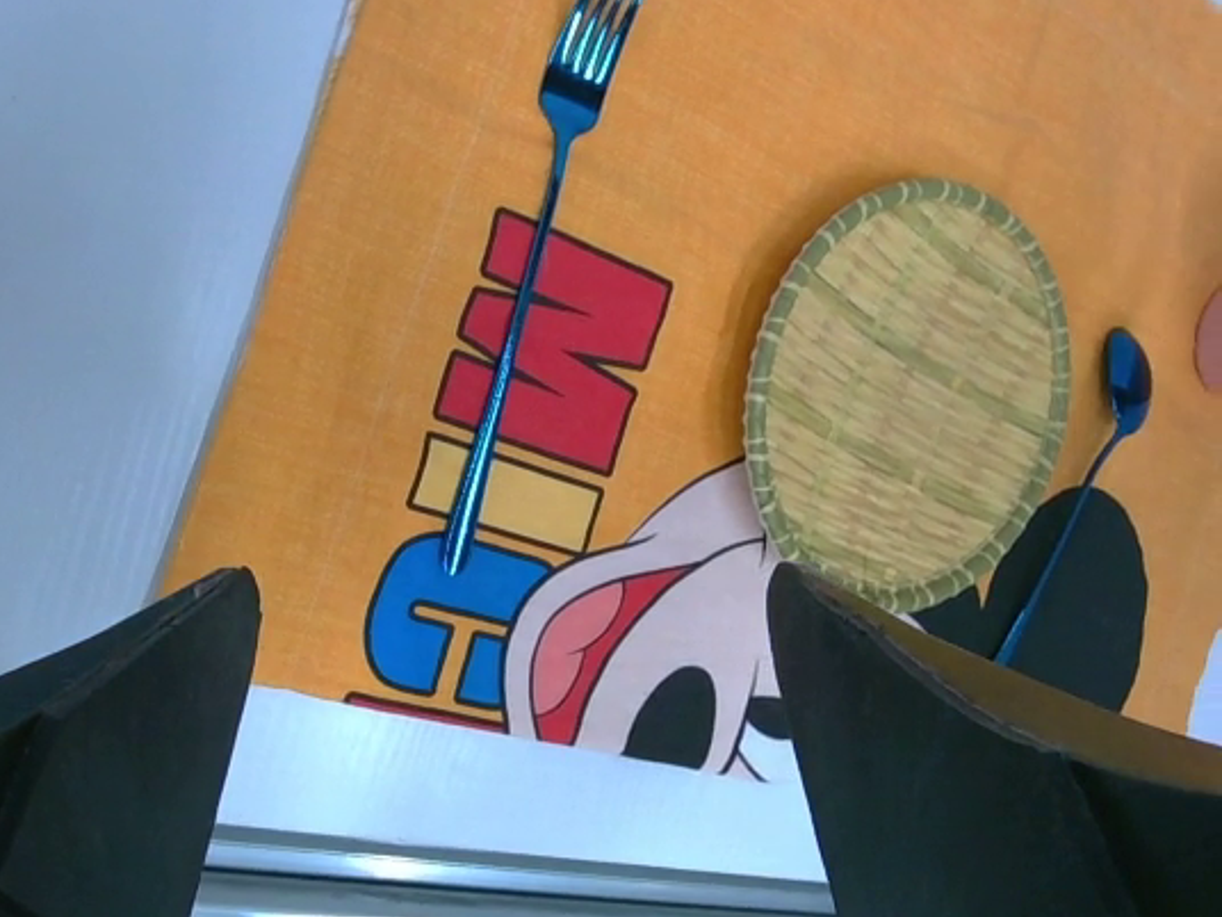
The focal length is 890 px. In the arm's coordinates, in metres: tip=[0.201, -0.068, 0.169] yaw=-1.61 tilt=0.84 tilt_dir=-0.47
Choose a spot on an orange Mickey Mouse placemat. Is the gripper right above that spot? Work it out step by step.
Orange Mickey Mouse placemat: pixel (808, 65)
Spot straight below the gripper: (312, 474)
Error right in the image: about 0.192 m
Error up in the image: about 0.149 m
Image right, in the arm's axes = (cos(yaw), sin(yaw)) = (cos(-1.61), sin(-1.61)) = (-0.039, -0.999)
Image up, in the arm's axes = (-sin(yaw), cos(yaw)) = (0.999, -0.039)
Move = error right * image right + error up * image up = 0.192 * (-0.039, -0.999) + 0.149 * (0.999, -0.039) = (0.141, -0.198) m
New position = tip + move = (0.201, -0.068) + (0.141, -0.198) = (0.342, -0.266) m
Distance to move = sqrt(0.141^2 + (-0.198)^2) = 0.243 m
Lined up (within 0.02 m)? 0.243 >= 0.02, so no
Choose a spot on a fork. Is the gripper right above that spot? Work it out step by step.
Fork: pixel (596, 30)
Spot straight below the gripper: (312, 474)
Error right in the image: about 0.099 m
Error up in the image: about 0.149 m
Image right, in the arm's axes = (cos(yaw), sin(yaw)) = (cos(-1.61), sin(-1.61)) = (-0.039, -0.999)
Image up, in the arm's axes = (-sin(yaw), cos(yaw)) = (0.999, -0.039)
Move = error right * image right + error up * image up = 0.099 * (-0.039, -0.999) + 0.149 * (0.999, -0.039) = (0.145, -0.105) m
New position = tip + move = (0.201, -0.068) + (0.145, -0.105) = (0.346, -0.173) m
Distance to move = sqrt(0.145^2 + (-0.105)^2) = 0.179 m
Lined up (within 0.02 m)? 0.179 >= 0.02, so no
